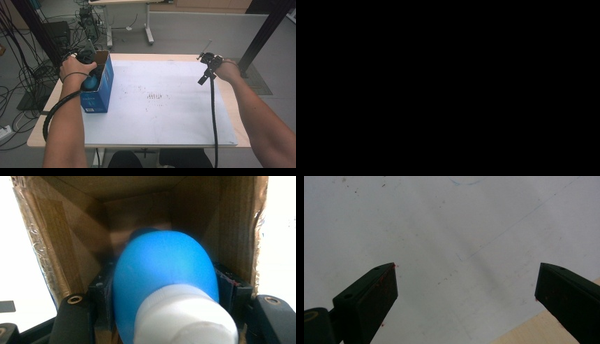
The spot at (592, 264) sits 0.223 meters from the camera.
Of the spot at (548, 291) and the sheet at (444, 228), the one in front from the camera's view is the spot at (548, 291).
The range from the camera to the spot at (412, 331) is 0.270 meters.
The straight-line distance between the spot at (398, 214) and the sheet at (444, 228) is 0.076 meters.
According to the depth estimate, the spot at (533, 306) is 0.241 meters from the camera.
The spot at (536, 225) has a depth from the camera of 0.223 meters.
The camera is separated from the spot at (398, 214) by 0.239 meters.
